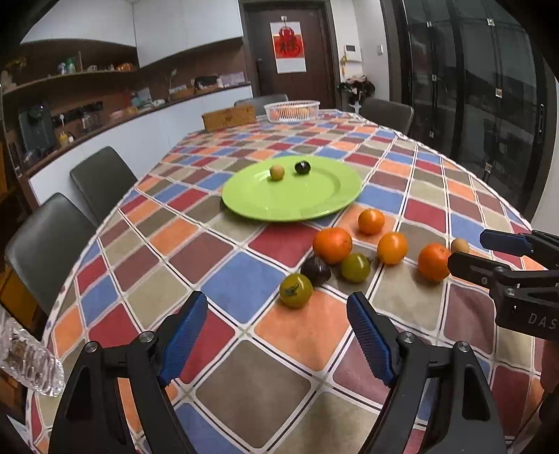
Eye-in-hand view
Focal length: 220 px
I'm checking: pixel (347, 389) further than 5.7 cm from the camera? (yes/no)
Yes
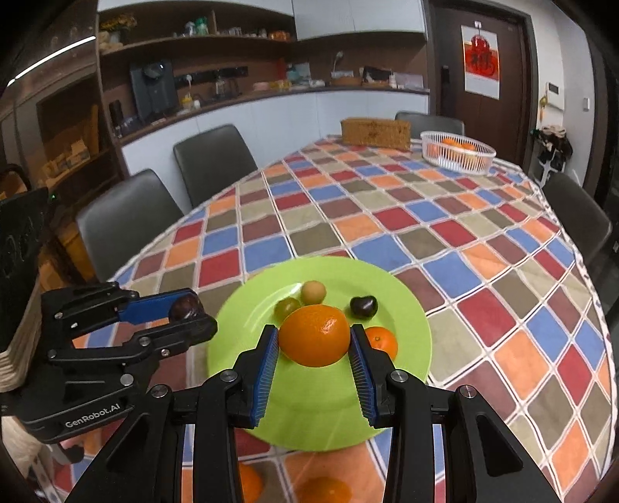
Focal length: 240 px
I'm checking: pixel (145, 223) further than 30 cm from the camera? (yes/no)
Yes
